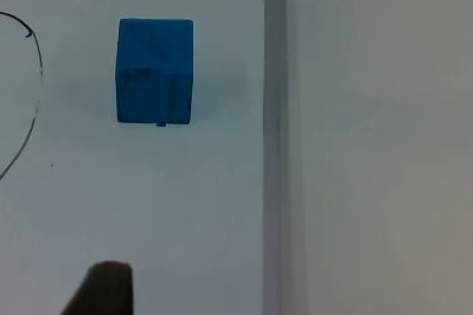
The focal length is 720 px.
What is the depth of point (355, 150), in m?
0.471
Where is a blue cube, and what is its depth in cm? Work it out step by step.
Location: (155, 47)
Opposite edges: (154, 19), (154, 122)
Apparent span = 122 − 19 = 103 px
Real span ≈ 6.8 cm
Depth = focal length × real span ÷ apparent span = 720 × 6.8 ÷ 103 = 47.5 cm
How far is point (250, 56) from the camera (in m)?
0.526
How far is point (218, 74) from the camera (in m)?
0.514
